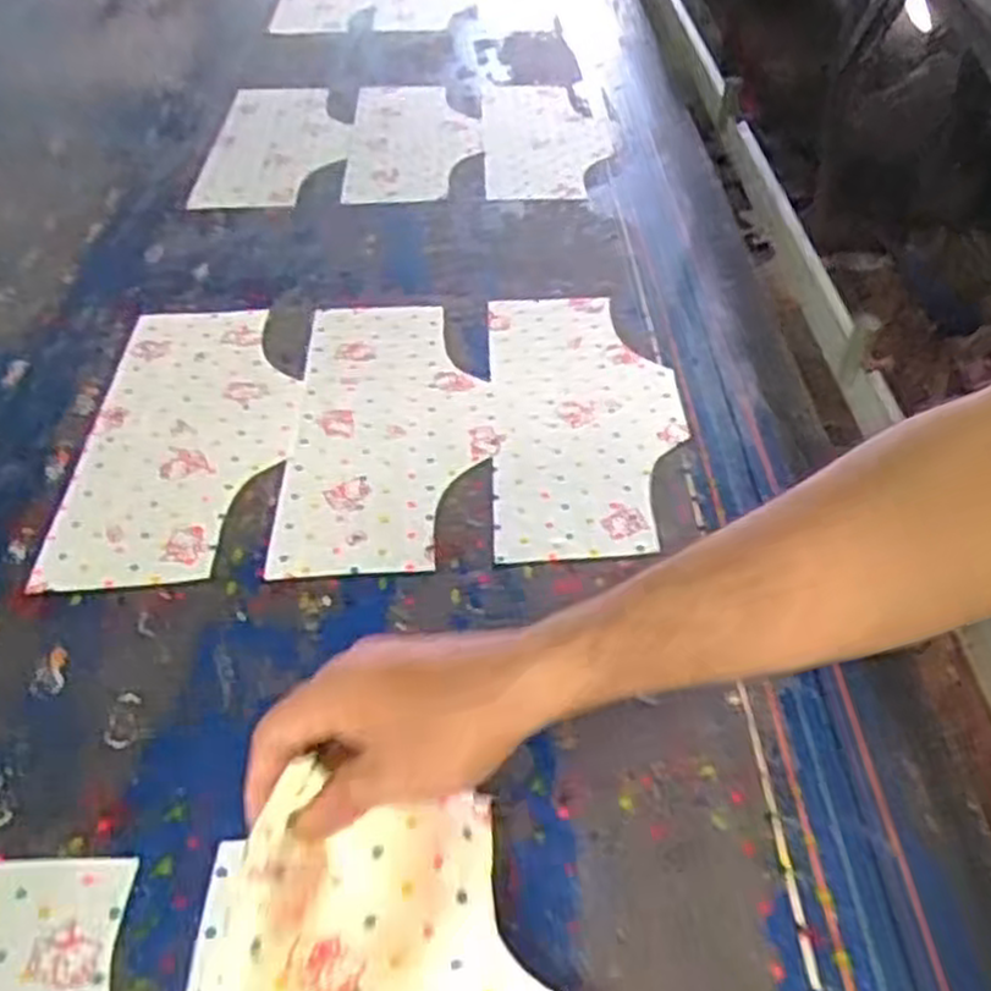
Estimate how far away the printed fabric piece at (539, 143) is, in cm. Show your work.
Opposite edges: (481, 143), (613, 144)
Actual size ≈ 15.9 cm
Size in the image = sqrt((613 - 481)^2 + (144 - 143)^2) = 132 px
Focal length ≈ 940 px
Depth = focal length * actual size / size in the image = 940 * 15.9 / 132 = 113.2 cm
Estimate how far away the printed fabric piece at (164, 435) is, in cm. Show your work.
Opposite edges: (245, 310), (127, 588)
Actual size ≈ 23.4 cm
Size in the image = sqrt((245 - 127)^2 + (588 - 310)^2) = 302 px
Depth = focal length * actual size / size in the image = 940 * 23.4 / 302 = 72.8 cm
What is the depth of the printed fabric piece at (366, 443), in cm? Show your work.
Opposite edges: (380, 307), (380, 574)
Actual size ≈ 20.9 cm
Size in the image = 574 - 307 = 267 px
Depth = focal length * actual size / size in the image = 940 * 20.9 / 267 = 73.6 cm
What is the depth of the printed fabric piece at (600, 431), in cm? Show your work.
Opposite edges: (588, 299), (588, 559)
Actual size ≈ 20.9 cm
Size in the image = 559 - 299 = 260 px
Depth = focal length * actual size / size in the image = 940 * 20.9 / 260 = 75.6 cm
